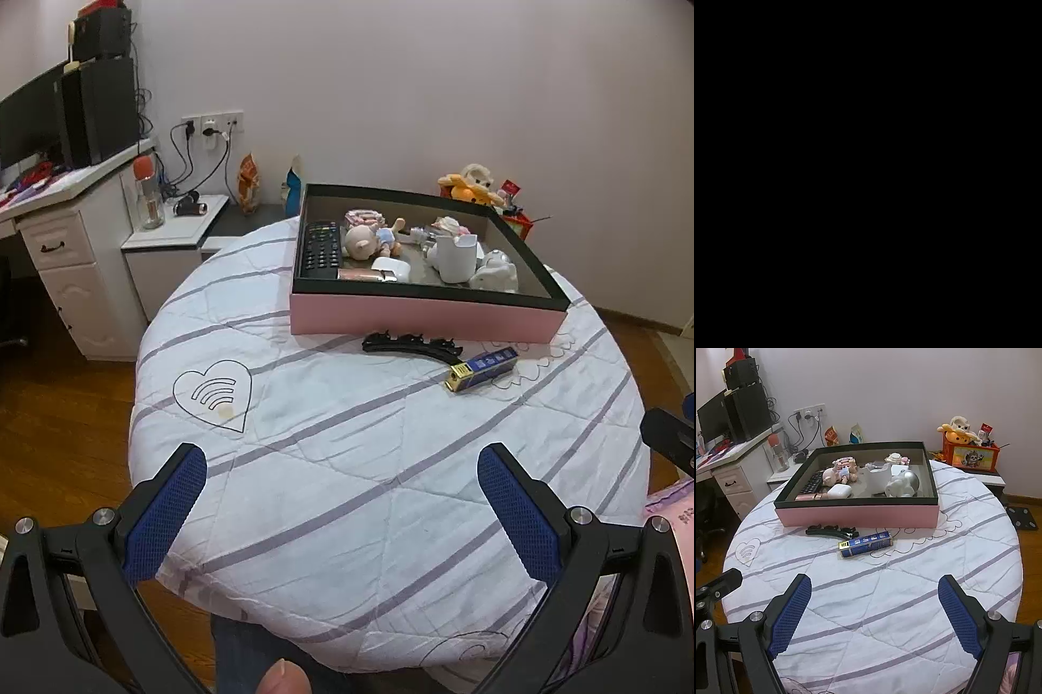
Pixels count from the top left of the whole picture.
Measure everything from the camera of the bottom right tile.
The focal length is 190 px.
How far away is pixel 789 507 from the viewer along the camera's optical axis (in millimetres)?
316

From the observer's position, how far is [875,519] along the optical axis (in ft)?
1.001

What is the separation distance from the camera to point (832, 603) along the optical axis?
0.229 metres

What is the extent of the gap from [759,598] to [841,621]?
0.135 meters

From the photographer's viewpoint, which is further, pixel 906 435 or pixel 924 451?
pixel 906 435

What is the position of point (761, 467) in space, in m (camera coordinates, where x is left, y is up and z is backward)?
(0.692, 0.348, -1.071)

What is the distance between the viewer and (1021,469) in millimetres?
1112

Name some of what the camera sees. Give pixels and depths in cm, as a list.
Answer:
- orange toy box [971,454]: 93.5 cm
- black hair clip [832,531]: 31.3 cm
- white earbud case [839,492]: 36.6 cm
- pig doll [840,474]: 40.9 cm
- pink box [857,516]: 30.6 cm
- blue cartridge [866,544]: 27.8 cm

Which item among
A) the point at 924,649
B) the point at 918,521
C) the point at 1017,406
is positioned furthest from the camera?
the point at 1017,406

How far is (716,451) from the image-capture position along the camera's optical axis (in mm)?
1061

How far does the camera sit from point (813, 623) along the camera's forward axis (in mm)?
208

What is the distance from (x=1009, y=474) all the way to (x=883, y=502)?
4.712 feet

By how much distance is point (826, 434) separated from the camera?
1.134 m

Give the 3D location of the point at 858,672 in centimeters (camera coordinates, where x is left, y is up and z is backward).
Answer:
(1.3, -16.1, -15.9)

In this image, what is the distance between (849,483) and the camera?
1.377 feet

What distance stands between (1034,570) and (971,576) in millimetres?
1141

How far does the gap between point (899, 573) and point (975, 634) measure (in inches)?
7.49
